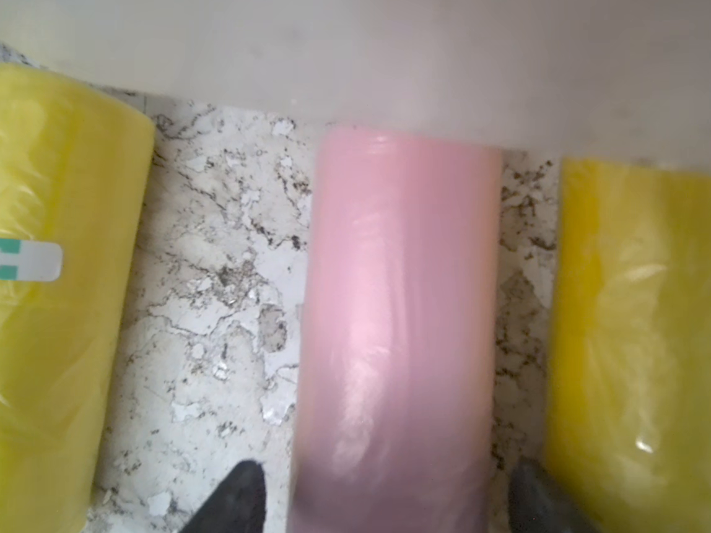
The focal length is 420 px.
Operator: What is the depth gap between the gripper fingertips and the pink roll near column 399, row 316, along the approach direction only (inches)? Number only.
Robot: 0.4
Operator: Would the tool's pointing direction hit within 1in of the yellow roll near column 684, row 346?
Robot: No.
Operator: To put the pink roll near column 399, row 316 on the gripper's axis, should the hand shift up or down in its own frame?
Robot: up
